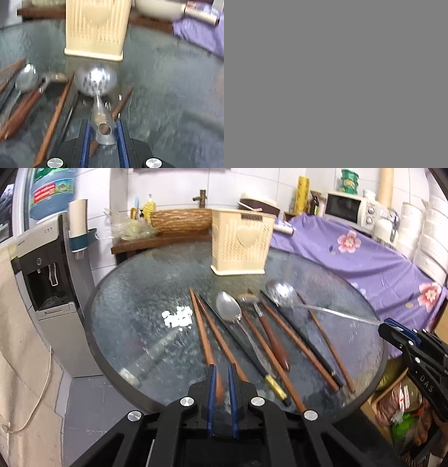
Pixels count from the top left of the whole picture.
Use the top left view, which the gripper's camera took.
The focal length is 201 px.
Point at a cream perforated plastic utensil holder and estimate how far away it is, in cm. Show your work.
Pixel: (98, 25)
Opposite edges: (65, 16), (127, 24)
Size in the image = √((127 − 65)² + (24 − 16)²) = 63 px
Physical size ≈ 13.8 cm
Distance = focal length × physical size ÷ size in the image = 201 × 13.8 ÷ 63 = 44.0 cm
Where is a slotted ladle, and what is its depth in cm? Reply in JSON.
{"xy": [97, 80], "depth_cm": 31.9}
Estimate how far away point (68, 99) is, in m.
0.30
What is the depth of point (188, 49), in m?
0.59
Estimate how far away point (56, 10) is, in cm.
96.1
